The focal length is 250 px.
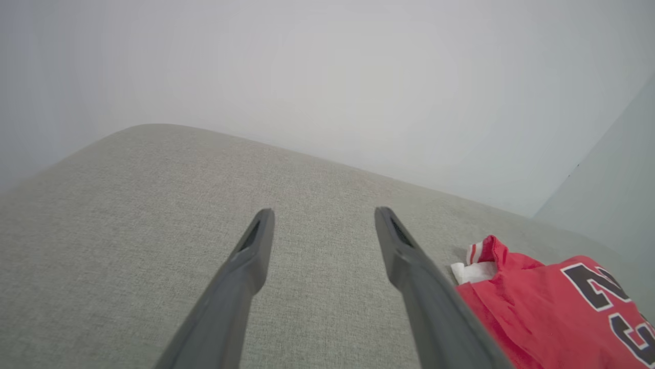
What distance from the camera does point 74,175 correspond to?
0.912 ft

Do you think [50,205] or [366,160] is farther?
[366,160]

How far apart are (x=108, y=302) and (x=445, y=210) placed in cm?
42.0

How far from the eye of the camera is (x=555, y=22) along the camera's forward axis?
0.501m

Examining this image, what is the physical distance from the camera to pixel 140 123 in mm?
577

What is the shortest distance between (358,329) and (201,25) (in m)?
0.574

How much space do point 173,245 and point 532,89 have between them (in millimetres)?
745

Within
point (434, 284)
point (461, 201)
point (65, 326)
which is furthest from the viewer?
point (461, 201)

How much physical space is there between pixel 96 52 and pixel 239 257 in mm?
679

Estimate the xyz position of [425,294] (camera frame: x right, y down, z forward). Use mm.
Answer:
(26, 32, 67)

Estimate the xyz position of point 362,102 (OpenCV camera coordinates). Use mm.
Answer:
(79, -164, 569)

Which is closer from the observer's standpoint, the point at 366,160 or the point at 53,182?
the point at 53,182

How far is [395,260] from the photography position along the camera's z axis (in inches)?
3.17

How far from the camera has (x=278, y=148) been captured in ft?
1.492

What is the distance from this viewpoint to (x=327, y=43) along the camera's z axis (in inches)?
20.04

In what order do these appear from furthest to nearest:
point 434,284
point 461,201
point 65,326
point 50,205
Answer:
point 461,201 → point 50,205 → point 65,326 → point 434,284

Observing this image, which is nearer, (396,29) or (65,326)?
(65,326)

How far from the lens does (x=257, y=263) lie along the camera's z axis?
8.0 centimetres

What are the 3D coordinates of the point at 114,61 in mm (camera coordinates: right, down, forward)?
(-444, -238, 512)

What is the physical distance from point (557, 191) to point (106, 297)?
3.397 ft

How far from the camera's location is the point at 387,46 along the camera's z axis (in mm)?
515

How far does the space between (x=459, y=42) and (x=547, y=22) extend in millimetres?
189

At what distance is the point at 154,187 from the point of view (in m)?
0.283
